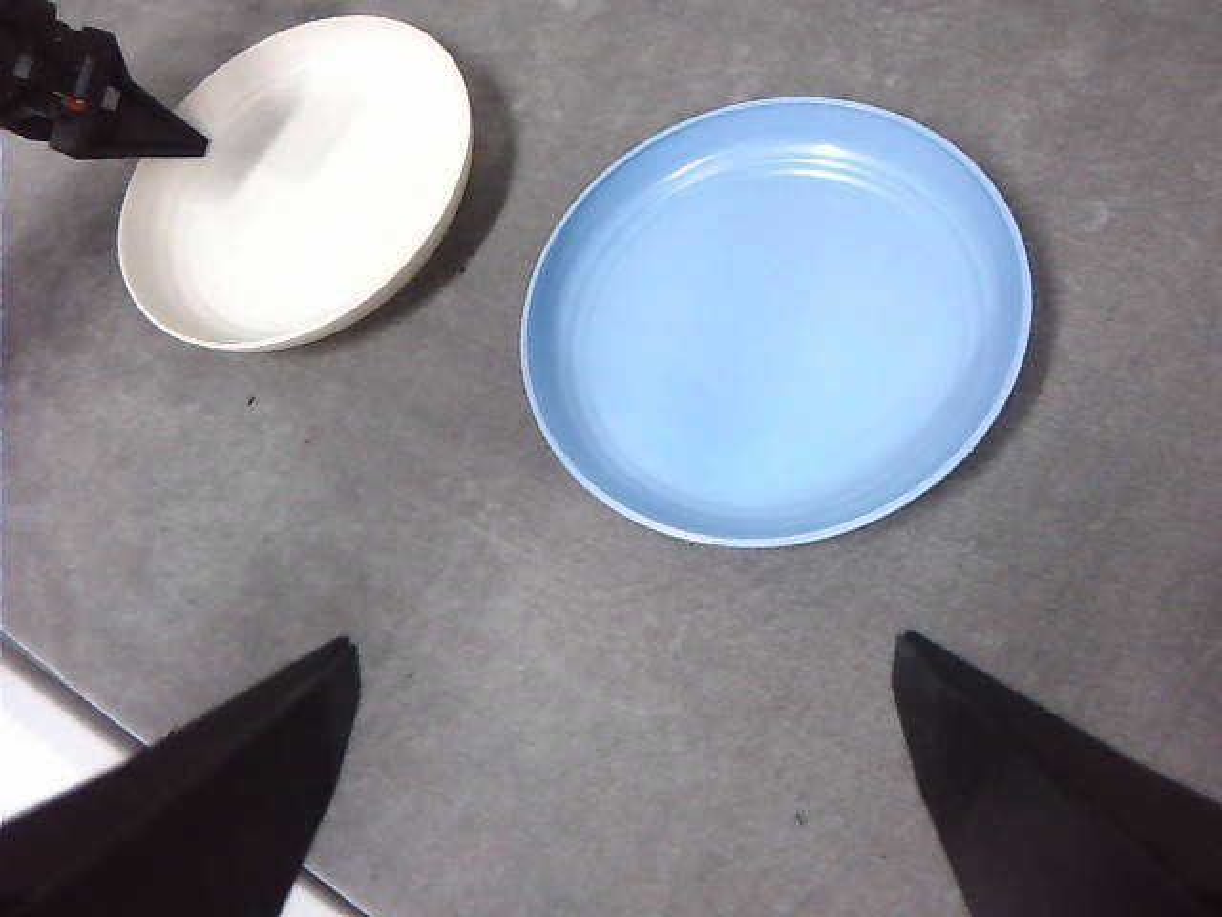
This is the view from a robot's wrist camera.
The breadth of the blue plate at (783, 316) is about 0.199 m.
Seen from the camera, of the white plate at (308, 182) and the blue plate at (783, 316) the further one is the white plate.
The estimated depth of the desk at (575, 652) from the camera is 0.339 m.
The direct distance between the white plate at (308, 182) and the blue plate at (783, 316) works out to 0.269 m.
